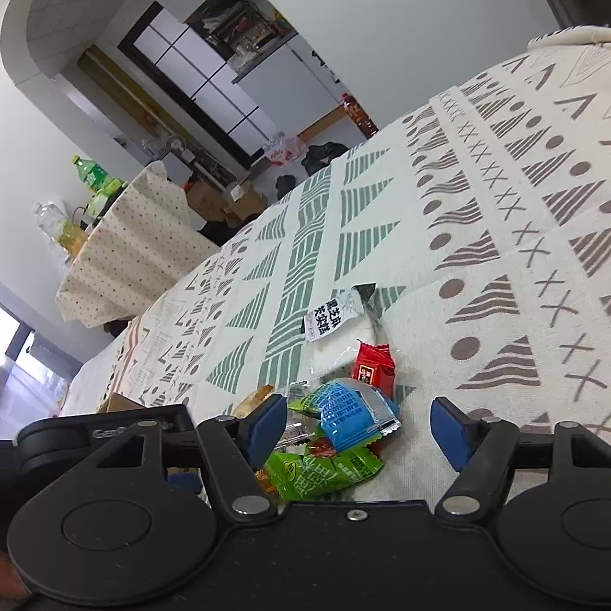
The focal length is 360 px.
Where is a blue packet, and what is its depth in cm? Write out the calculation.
Position in the image: (351, 417)
Edges: (341, 378), (367, 442)
Apparent size = √((367 - 341)² + (442 - 378)²) = 69 px
Actual size ≈ 3.5 cm
Depth = focal length · actual size / apparent size = 360 · 3.5 / 69 = 18.3 cm
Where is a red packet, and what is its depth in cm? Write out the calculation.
Position in the image: (371, 366)
Edges: (352, 367), (395, 372)
Apparent size = √((395 - 352)² + (372 - 367)²) = 43 px
Actual size ≈ 2.4 cm
Depth = focal length · actual size / apparent size = 360 · 2.4 / 43 = 20.1 cm
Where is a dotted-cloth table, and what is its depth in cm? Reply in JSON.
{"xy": [131, 249], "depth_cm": 83.5}
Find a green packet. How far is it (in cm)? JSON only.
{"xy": [323, 471], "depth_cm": 17.6}
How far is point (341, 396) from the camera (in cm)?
17.4
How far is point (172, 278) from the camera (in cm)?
92.6
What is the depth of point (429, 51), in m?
1.053
